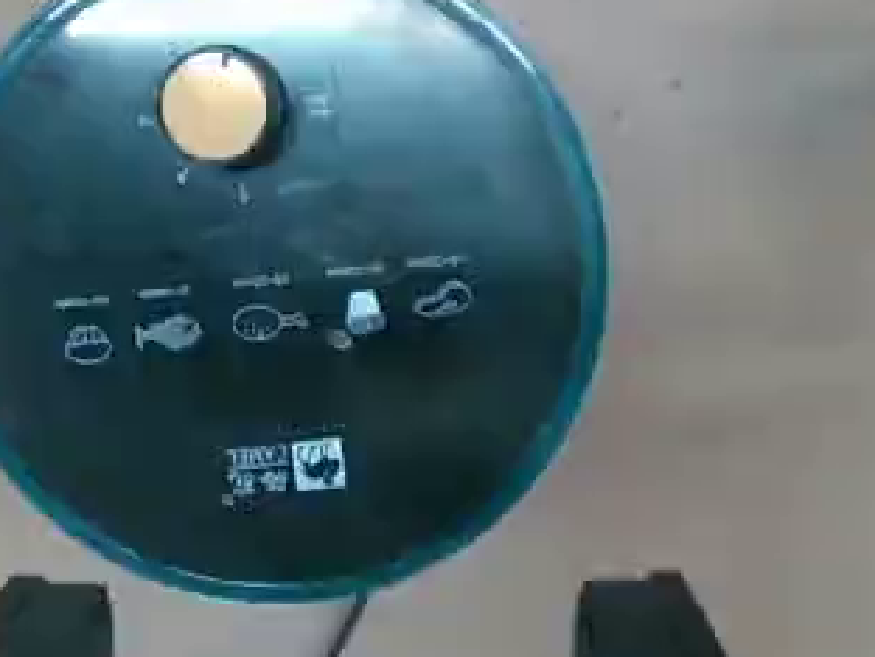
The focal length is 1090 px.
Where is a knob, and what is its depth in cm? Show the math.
Pixel: (222, 102)
Opposite edges: (161, 106), (279, 106)
Apparent span = 279 - 161 = 118 px
True span ~ 3.3 cm
Depth = focal length * true span / apparent span = 1090 * 3.3 / 118 = 30.5 cm
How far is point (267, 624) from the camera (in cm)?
62.4
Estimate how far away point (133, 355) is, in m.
0.335
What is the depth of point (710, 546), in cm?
60.9
